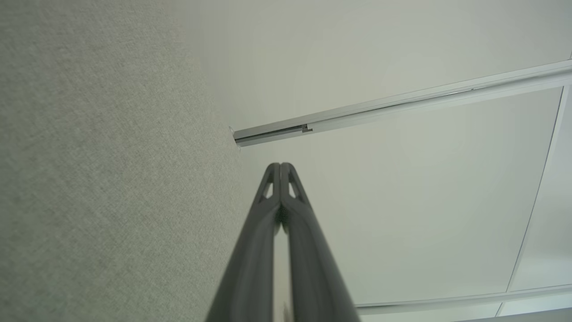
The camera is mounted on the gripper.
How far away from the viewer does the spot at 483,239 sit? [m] 0.874 metres.
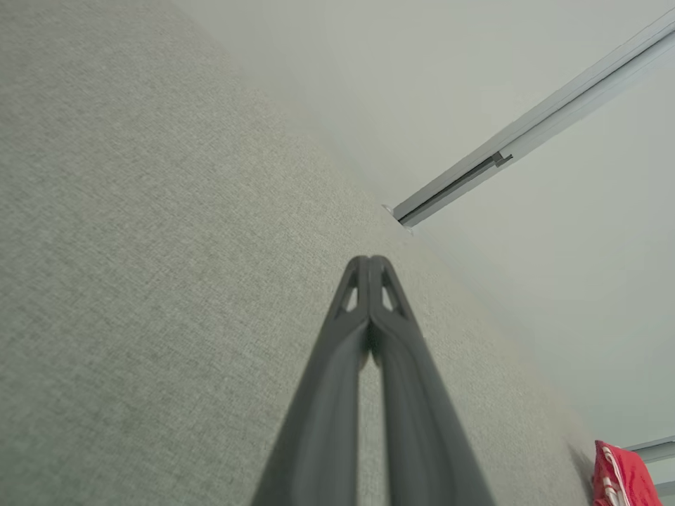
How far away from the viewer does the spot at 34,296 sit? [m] 0.152 metres.
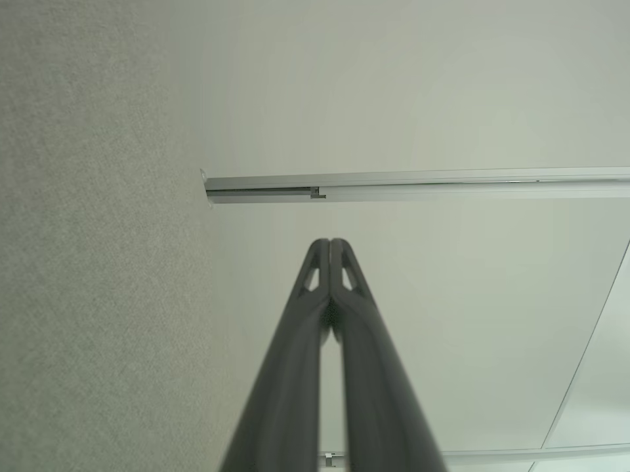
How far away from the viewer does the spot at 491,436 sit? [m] 1.125 metres.
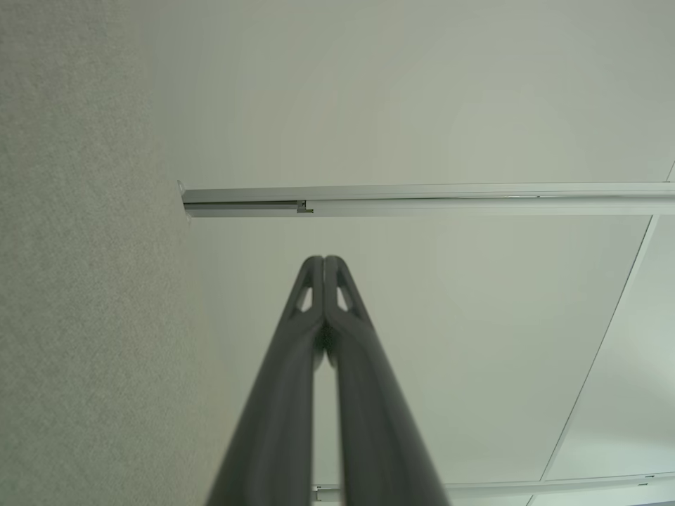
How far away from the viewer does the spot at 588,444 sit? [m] 1.106 metres.
